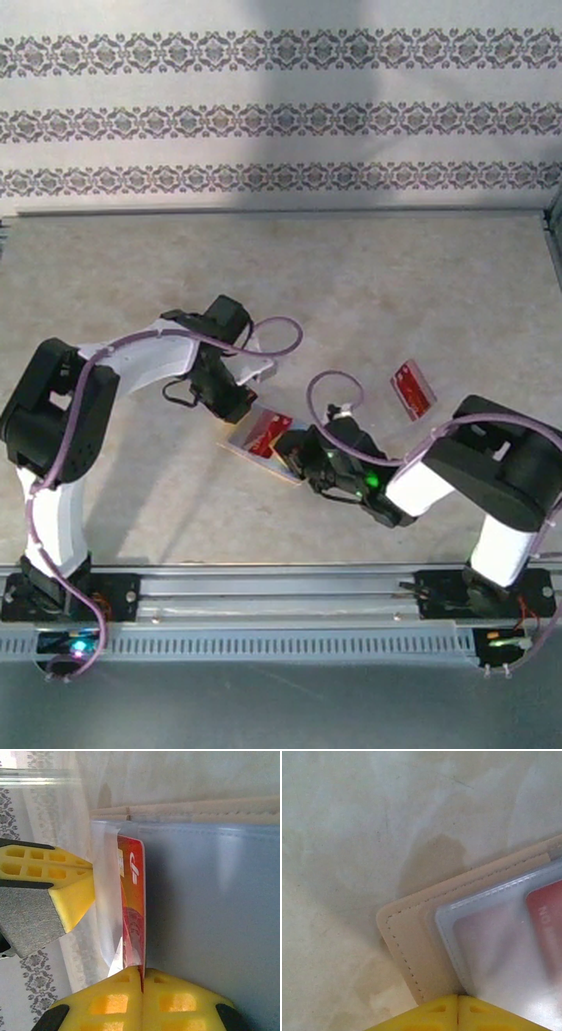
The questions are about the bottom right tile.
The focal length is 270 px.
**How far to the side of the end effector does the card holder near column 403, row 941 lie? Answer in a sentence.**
Centering the tool tip on the card holder near column 403, row 941 calls for a sideways translation of 0.018 metres to the left.

